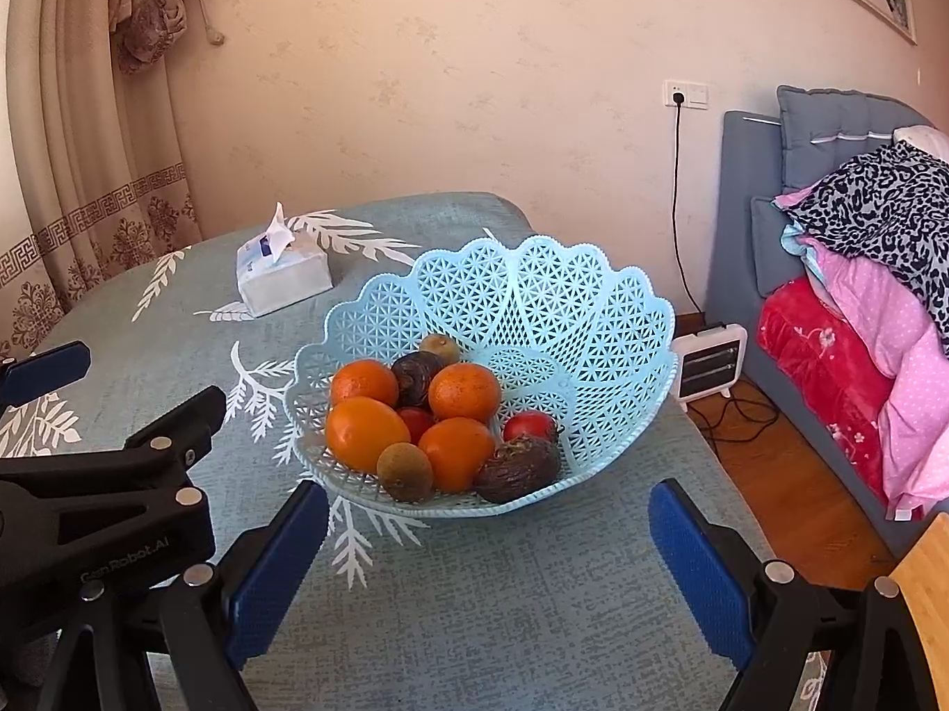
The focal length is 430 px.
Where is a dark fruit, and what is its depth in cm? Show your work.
Location: (522, 466)
Opposite edges: (473, 486), (557, 450)
Size in the image = √((557 − 473)² + (486 − 450)²) = 91 px
Actual size ≈ 4.0 cm
Depth = focal length × actual size / size in the image = 430 × 4.0 / 91 = 18.9 cm
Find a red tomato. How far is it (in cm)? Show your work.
Location: (530, 422)
Opposite edges: (504, 425), (556, 426)
Size in the image = √((556 − 504)² + (426 − 425)²) = 52 px
Actual size ≈ 2.6 cm
Depth = focal length × actual size / size in the image = 430 × 2.6 / 52 = 21.5 cm
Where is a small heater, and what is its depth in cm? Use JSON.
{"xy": [711, 356], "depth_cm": 119.8}
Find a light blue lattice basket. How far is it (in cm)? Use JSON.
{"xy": [572, 335], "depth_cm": 27.7}
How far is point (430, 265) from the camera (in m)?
0.305
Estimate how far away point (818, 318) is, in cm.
96.0
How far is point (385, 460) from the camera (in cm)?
18.1
